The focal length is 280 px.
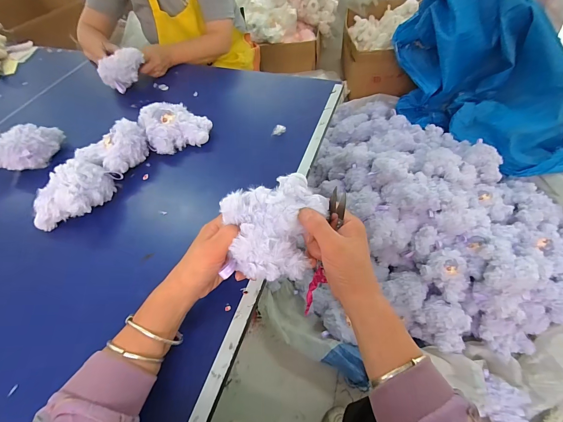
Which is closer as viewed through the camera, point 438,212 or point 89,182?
point 89,182

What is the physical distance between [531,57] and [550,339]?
0.933 m

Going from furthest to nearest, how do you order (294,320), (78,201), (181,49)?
(294,320), (181,49), (78,201)

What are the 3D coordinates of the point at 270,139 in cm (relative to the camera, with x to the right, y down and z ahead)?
(-2.3, -14.5, 57.8)

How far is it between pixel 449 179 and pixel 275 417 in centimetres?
83.4

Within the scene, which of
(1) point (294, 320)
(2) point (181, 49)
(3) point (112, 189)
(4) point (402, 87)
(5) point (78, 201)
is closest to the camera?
(5) point (78, 201)

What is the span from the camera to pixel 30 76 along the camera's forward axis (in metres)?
0.832

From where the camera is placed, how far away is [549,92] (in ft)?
3.190

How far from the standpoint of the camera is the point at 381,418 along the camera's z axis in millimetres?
292

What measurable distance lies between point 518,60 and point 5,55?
1.730 meters

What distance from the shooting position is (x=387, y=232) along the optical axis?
80.1 centimetres

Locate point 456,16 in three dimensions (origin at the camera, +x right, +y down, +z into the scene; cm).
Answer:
(60.1, -66.7, 97.3)

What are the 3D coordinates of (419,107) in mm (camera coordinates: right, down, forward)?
(587, -443, 1210)

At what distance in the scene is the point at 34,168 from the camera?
1.838 ft

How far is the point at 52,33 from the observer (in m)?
1.138

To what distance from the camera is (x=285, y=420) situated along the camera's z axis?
0.752m

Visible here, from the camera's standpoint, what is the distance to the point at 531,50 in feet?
3.275

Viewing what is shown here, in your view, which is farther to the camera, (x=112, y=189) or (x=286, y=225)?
(x=112, y=189)

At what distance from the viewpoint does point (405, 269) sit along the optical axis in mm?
831

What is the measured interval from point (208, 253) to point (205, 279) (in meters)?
0.033

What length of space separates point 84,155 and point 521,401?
1090 millimetres

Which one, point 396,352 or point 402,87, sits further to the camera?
point 402,87

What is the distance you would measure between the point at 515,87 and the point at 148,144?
1290 millimetres
